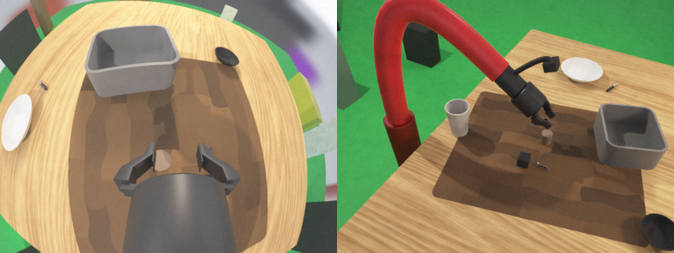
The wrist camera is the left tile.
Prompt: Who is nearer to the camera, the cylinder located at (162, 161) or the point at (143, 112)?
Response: cylinder located at (162, 161)

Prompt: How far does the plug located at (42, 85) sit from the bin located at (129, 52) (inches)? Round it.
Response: 10

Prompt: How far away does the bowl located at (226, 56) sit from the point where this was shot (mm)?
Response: 361

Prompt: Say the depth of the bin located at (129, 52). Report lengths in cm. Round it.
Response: 30

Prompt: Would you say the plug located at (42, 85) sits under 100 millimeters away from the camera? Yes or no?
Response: no

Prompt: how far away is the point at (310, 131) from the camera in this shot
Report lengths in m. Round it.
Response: 0.77

